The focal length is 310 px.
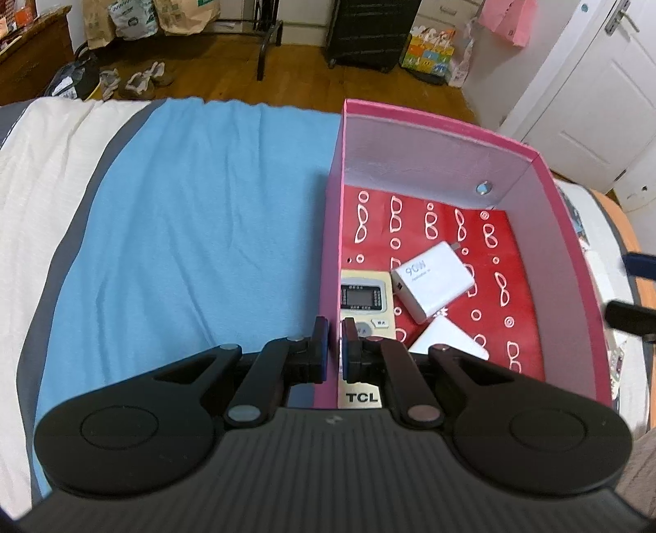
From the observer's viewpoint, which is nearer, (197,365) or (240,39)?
(197,365)

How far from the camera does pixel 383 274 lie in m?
0.256

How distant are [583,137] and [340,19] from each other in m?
1.303

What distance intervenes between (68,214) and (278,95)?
1.025 meters

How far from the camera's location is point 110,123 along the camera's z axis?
31.8 centimetres

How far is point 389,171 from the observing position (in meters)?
0.297

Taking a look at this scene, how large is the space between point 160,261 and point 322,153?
216 mm

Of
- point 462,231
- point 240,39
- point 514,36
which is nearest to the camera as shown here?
point 462,231

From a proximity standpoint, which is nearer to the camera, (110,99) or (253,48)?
(110,99)

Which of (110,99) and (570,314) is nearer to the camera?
(570,314)

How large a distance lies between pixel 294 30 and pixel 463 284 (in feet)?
5.115

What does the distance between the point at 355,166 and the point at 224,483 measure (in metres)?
0.286

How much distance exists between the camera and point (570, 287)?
206 millimetres

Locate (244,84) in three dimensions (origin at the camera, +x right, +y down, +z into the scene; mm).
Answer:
(-350, -695, 1077)

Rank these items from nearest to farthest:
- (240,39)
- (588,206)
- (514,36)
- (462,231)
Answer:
(462,231) < (588,206) < (514,36) < (240,39)

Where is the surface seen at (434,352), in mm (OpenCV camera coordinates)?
(32, 30, 89)

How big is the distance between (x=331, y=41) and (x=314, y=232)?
1281 mm

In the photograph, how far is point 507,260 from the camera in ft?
0.932

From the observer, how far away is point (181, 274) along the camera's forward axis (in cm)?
24.9

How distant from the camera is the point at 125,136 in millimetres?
310

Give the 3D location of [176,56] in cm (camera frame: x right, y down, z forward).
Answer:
(-74.0, -95.8, 110.8)

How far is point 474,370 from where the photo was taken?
7.6 centimetres

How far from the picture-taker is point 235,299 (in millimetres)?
249
